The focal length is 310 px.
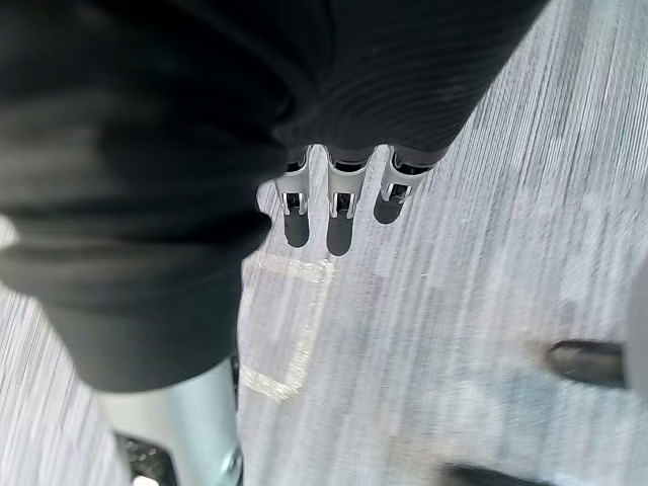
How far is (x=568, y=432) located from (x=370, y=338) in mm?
313

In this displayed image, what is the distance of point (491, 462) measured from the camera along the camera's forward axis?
462 millimetres

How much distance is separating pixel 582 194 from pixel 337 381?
52.0cm

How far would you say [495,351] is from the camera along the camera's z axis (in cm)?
48.6

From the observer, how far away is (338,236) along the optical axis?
0.562 ft

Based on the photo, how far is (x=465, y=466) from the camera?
0.475m

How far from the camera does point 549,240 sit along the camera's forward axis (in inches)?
19.10

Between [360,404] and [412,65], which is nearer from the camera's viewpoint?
[412,65]

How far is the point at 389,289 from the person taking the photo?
0.576 meters

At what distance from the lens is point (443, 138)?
8.2 cm

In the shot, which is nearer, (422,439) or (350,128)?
(350,128)

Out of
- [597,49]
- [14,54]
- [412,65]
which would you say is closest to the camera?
[14,54]

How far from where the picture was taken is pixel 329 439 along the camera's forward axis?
575mm

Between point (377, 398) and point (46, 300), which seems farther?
point (377, 398)

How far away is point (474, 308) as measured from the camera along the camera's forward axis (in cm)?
51.0

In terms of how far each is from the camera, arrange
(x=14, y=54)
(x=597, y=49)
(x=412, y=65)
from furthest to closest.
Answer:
(x=597, y=49)
(x=412, y=65)
(x=14, y=54)

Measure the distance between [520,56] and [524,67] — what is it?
0.026 metres

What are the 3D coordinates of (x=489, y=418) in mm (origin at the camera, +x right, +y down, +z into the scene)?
(271, 256, 474)

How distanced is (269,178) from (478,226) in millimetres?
552

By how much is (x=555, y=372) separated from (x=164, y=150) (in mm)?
584

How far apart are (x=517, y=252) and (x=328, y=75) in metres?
0.553

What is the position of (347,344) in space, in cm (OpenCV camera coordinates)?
(6.2, 17.5, 59.3)

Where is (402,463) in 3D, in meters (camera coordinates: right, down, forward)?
(0.146, 0.351, 0.512)
